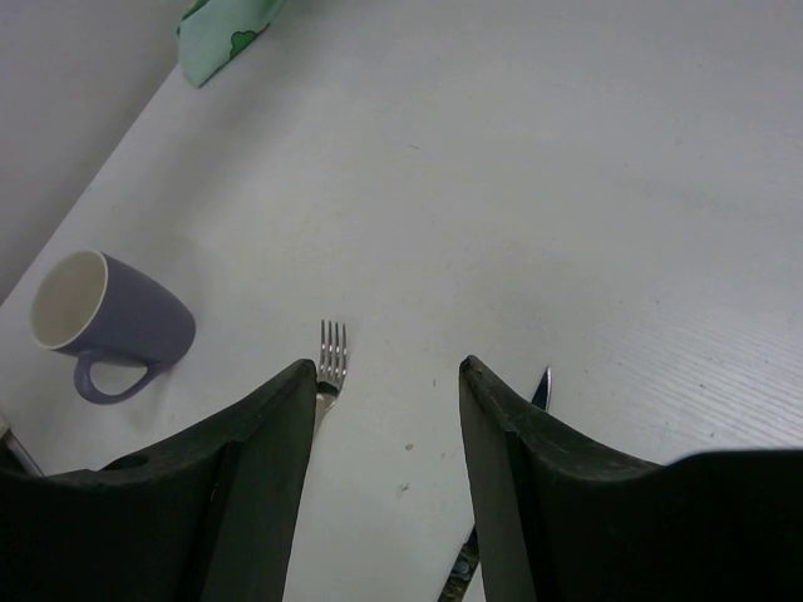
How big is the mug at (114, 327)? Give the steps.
Actual span: about 11.7 cm
Endpoints: (60, 263), (155, 376)
Apparent span = sqrt((155 - 60)^2 + (376 - 263)^2) = 148 px
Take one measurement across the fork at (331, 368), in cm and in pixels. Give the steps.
Actual span: about 6.8 cm
Endpoints: (330, 408), (334, 322)
Apparent span = sqrt((334 - 330)^2 + (408 - 322)^2) = 86 px
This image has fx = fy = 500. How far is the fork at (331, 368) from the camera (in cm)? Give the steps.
Distance from the camera = focal length * actual span / apparent span = 500 * 6.8 / 86 = 39.5 cm
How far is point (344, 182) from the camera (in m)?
0.447
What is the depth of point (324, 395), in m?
0.376
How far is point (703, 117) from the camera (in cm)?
34.4
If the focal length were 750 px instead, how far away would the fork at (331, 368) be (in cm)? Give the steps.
Distance from the camera = focal length * actual span / apparent span = 750 * 6.8 / 86 = 59.3 cm
